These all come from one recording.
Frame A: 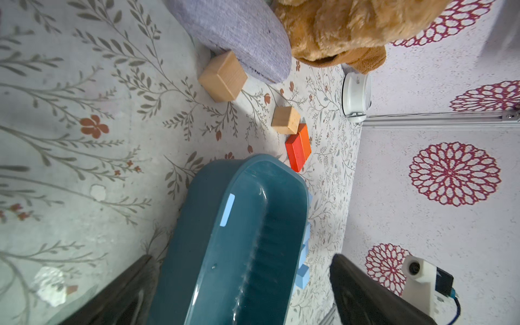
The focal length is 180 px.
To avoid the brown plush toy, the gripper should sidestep left.
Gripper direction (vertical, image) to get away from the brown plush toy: down.
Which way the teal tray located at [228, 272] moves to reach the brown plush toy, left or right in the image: right.
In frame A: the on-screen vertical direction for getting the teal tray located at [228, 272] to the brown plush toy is up
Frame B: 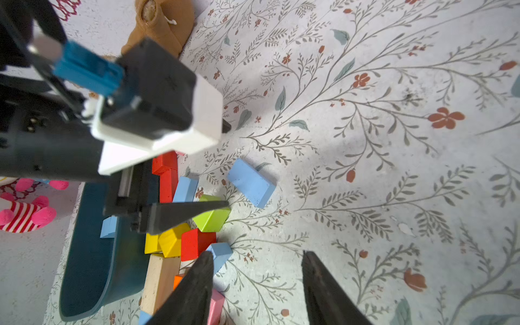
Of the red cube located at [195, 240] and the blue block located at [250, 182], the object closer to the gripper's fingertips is the blue block.
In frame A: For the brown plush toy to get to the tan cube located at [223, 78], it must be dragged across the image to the left.
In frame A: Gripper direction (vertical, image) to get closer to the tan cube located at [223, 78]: up.
